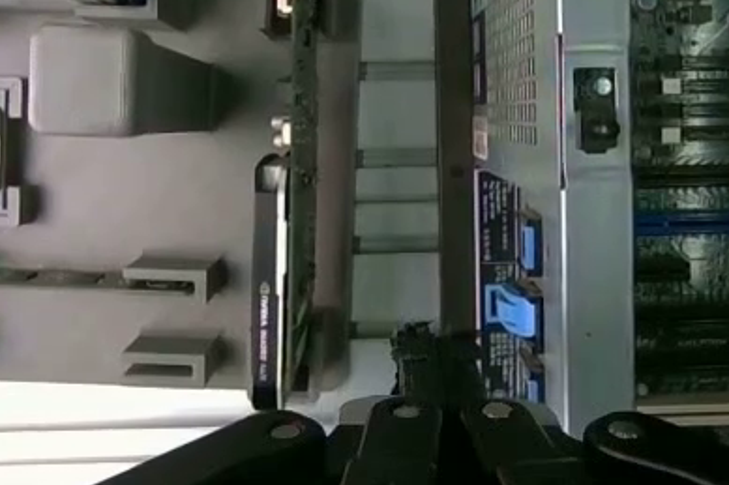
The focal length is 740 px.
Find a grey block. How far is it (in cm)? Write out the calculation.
Pixel: (100, 81)
Edge pixels: (121, 136), (126, 31)
Span in pixels = √((126 − 121)² + (136 − 31)²) = 105 px
Real span ≈ 2.7 cm
Distance = focal length × real span / span in pixels = 740 × 2.7 / 105 = 19.0 cm
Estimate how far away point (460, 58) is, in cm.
32.2
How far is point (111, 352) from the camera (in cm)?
33.3
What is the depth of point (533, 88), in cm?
19.9
